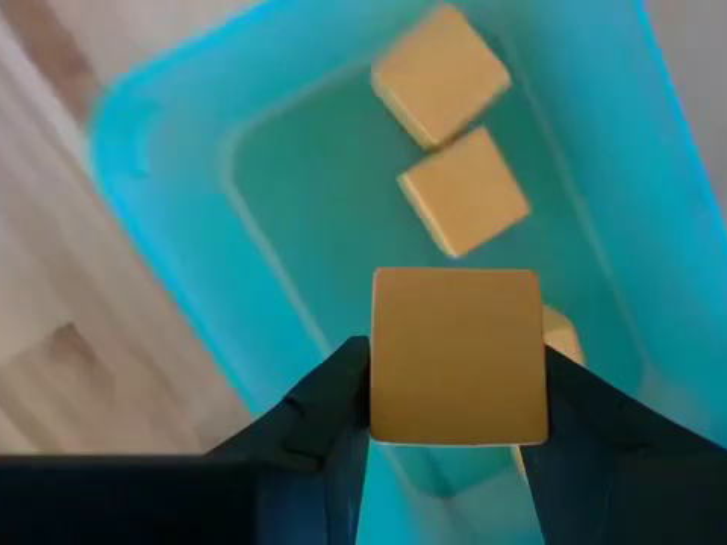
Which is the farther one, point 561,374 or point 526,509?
point 526,509

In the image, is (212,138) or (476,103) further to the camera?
(212,138)

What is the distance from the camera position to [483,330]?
84 millimetres

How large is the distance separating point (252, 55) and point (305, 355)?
4.30 inches

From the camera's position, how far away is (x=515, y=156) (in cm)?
17.7

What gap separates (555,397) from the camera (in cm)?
7.7

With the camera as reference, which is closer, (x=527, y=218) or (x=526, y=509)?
(x=527, y=218)

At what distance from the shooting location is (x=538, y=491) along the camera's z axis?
83 millimetres

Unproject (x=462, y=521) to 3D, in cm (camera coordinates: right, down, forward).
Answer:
(4.3, 10.7, 20.6)

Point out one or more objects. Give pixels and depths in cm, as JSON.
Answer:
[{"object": "green tray", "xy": [698, 241], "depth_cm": 16.5}]

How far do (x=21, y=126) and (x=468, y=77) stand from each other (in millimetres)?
153

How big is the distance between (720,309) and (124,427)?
0.749ft

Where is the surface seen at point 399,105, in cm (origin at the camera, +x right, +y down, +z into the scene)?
(1.1, -5.1, 14.9)

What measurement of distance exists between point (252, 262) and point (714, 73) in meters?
0.185

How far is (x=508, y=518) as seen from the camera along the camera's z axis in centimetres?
20.5

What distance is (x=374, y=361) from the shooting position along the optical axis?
0.277 feet

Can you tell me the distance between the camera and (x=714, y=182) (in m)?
0.179

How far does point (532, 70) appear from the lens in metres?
0.171
